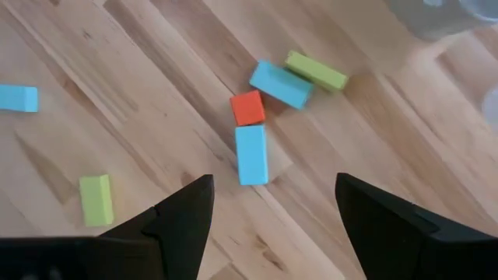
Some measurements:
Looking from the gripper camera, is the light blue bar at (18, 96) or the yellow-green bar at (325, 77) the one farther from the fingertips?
light blue bar
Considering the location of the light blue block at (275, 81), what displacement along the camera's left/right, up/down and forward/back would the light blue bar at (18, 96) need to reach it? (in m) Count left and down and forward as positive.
[-0.300, -0.009, -0.031]
